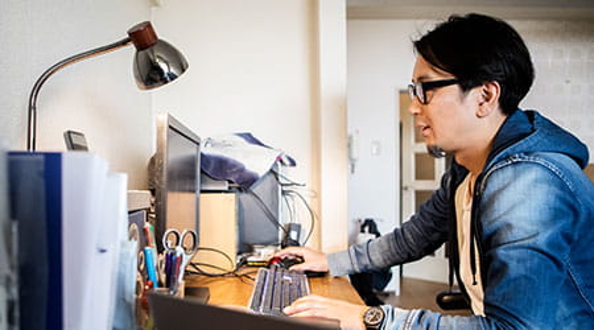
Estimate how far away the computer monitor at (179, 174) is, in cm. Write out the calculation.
Edges: (162, 115), (161, 251)
True size ≈ 31.9 cm
Size in pixels = √((162 - 161)² + (251 - 115)²) = 136 px
Focal length ≈ 410 px
Distance from the camera = focal length · true size / size in pixels = 410 · 31.9 / 136 = 96.2 cm
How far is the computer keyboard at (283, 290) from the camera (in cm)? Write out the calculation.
Edges: (252, 291), (309, 291)
True size ≈ 14.5 cm
Size in pixels = 309 - 252 = 57 px
Distance from the camera = focal length · true size / size in pixels = 410 · 14.5 / 57 = 104.3 cm
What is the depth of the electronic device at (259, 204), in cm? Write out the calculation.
Edges: (274, 164), (274, 245)
True size ≈ 33.4 cm
Size in pixels = 245 - 164 = 81 px
Distance from the camera = focal length · true size / size in pixels = 410 · 33.4 / 81 = 169.1 cm
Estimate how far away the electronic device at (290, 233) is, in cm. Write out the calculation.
Edges: (291, 222), (291, 246)
True size ≈ 9.8 cm
Size in pixels = 246 - 222 = 24 px
Distance from the camera = focal length · true size / size in pixels = 410 · 9.8 / 24 = 167.4 cm
